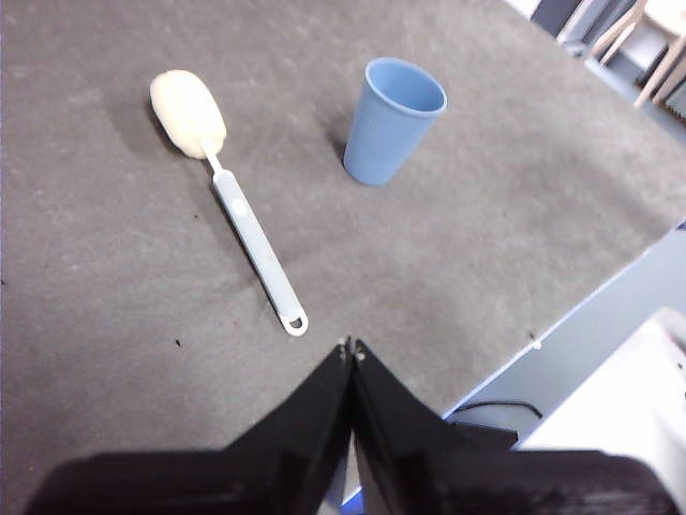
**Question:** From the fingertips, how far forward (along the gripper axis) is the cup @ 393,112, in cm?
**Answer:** 33.4 cm.

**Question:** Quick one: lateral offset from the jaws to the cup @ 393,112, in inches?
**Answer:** 1.5 in right.

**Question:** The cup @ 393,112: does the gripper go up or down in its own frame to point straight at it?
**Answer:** Up.

